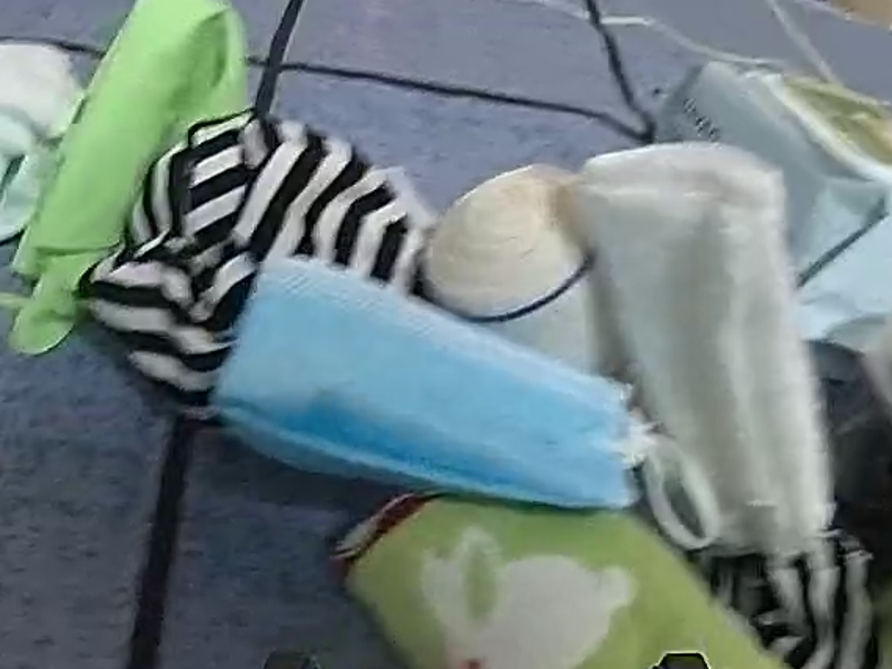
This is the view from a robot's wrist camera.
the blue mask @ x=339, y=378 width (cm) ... 2.9
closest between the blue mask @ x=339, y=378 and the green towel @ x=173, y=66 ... blue mask
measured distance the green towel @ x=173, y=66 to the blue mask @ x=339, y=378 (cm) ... 9.3
